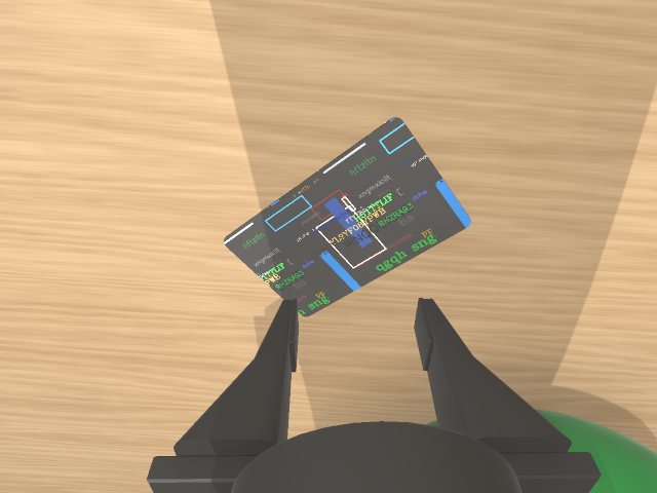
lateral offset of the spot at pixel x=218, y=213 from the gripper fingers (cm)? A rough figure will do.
5 centimeters left.
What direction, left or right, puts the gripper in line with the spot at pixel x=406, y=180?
Right.
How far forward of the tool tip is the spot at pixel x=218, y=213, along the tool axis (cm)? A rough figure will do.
Around 4 centimeters.
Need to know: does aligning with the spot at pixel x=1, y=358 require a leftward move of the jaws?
Yes.
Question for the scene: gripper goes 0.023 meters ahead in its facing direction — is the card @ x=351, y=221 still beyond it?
Yes.
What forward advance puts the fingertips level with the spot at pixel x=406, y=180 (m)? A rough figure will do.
Around 0.04 meters.
